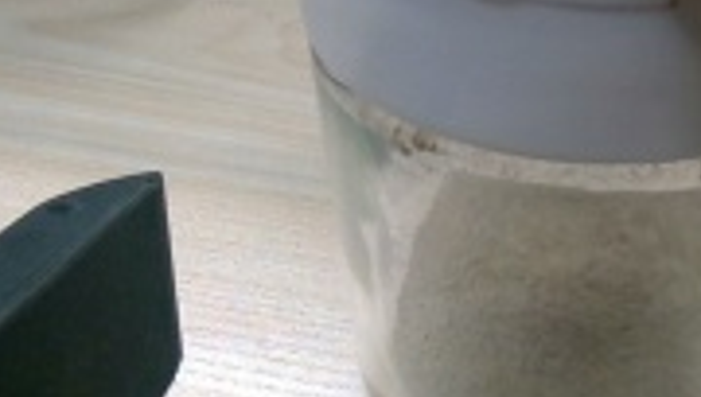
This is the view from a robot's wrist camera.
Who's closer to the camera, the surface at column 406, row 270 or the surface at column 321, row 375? the surface at column 406, row 270
